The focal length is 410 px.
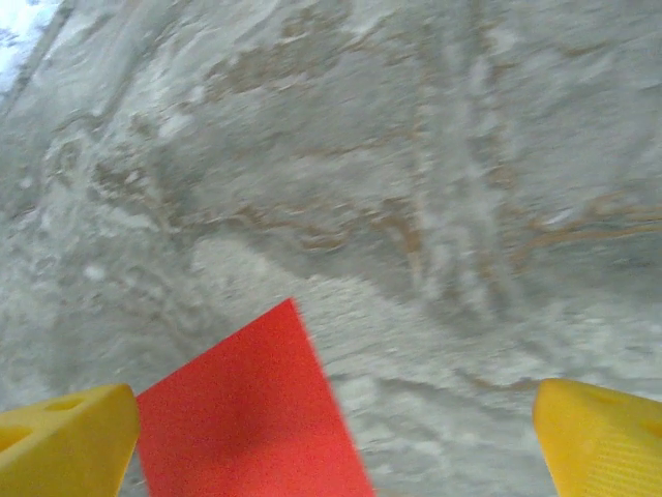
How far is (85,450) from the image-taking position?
0.250ft

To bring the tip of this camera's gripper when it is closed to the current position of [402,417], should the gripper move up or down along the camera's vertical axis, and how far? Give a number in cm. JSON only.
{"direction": "down", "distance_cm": 4.5}

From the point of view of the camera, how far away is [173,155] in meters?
0.297

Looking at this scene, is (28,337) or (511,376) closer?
(511,376)

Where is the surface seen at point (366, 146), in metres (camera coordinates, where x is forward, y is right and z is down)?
(0.208, 0.018, -0.053)

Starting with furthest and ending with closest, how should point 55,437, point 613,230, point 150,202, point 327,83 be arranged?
point 150,202, point 327,83, point 613,230, point 55,437

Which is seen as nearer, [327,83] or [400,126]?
[400,126]

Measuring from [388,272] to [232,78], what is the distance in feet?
0.552

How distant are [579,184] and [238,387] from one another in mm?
215

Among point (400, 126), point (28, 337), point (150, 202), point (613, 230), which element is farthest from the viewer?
point (28, 337)

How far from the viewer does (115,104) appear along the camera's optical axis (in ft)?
1.126

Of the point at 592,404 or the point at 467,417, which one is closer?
the point at 592,404

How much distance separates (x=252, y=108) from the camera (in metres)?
0.253

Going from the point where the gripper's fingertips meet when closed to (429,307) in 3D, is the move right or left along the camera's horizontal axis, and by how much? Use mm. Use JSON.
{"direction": "right", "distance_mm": 44}

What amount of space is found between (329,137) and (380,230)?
61mm

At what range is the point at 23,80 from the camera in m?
0.454

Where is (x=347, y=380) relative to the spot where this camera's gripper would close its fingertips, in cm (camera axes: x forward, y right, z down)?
(11.7, 0.7, 3.3)

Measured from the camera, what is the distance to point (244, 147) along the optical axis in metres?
0.256

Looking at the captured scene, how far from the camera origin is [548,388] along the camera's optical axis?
0.291ft

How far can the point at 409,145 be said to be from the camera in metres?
0.195

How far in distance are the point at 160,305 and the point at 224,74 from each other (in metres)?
0.172

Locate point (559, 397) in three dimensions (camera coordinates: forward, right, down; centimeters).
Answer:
(8.5, 4.8, 3.1)

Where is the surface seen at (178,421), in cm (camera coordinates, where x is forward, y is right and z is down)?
(28.6, -11.0, 12.3)

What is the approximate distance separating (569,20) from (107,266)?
358mm

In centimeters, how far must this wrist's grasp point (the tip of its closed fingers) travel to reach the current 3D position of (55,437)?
5.5

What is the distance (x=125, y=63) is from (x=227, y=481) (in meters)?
0.333

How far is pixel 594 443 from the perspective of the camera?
0.244 feet
